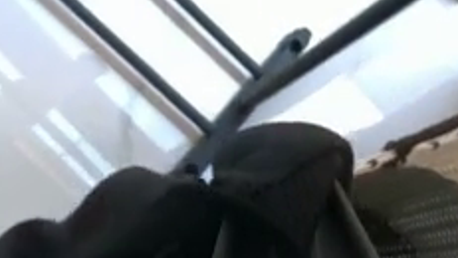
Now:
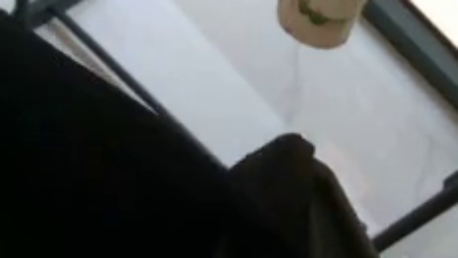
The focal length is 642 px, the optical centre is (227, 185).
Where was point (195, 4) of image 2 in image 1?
out of view
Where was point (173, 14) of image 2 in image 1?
out of view
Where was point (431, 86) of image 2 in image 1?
out of view
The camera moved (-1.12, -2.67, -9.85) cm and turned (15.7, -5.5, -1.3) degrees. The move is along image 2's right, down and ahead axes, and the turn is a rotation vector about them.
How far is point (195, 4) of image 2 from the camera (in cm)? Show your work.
In image 1: out of view, so can't triangulate
Depth ≈ 126.3 cm
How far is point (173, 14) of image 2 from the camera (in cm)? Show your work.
In image 1: out of view, so can't triangulate
Depth ≈ 123.7 cm
